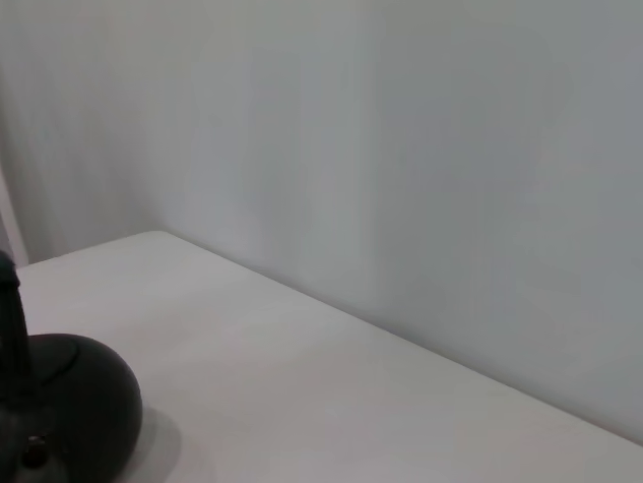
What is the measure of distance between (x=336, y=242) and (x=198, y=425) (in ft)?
0.659

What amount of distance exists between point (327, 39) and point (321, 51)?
0.012m

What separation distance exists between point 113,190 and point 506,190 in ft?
2.283

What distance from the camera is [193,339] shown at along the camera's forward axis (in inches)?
22.08

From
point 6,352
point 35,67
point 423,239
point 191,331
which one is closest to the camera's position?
point 6,352

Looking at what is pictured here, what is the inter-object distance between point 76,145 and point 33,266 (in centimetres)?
28.7

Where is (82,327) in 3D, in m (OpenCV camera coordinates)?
(-0.232, 0.084, 0.605)

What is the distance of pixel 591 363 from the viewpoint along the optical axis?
1.305 feet

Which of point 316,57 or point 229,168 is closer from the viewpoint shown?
point 316,57

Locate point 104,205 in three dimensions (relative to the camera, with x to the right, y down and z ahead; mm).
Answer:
(-347, -57, 992)

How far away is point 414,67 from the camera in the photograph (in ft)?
1.381

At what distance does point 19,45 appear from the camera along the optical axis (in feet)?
3.364

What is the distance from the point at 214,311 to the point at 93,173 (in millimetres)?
482

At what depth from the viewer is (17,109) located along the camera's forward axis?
1.156 m

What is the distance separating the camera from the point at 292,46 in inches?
20.08

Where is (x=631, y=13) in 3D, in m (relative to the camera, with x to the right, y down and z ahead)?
(0.154, -0.113, 0.307)

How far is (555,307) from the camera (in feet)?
1.325

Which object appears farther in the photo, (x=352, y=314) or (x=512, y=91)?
(x=352, y=314)

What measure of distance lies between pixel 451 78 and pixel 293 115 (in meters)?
0.177

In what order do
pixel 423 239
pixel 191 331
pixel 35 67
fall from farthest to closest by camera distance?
pixel 35 67 → pixel 191 331 → pixel 423 239

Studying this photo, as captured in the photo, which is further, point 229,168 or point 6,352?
point 229,168

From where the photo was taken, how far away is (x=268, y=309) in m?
0.599

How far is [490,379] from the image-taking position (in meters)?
0.459
